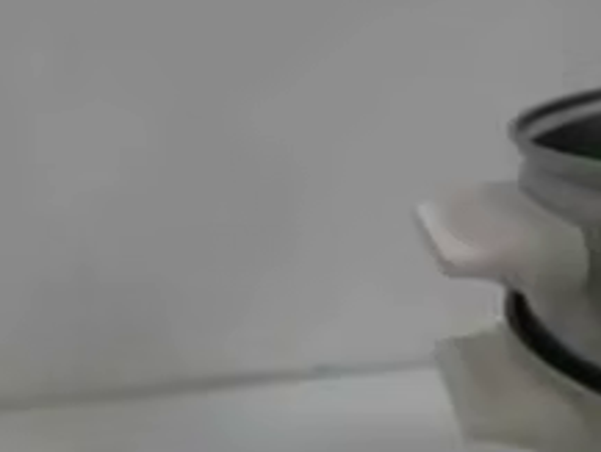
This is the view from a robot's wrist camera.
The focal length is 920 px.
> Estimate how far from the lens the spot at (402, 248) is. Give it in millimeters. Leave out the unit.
703
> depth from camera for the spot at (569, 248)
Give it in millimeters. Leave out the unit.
300
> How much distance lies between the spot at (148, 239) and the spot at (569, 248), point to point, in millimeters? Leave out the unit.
442
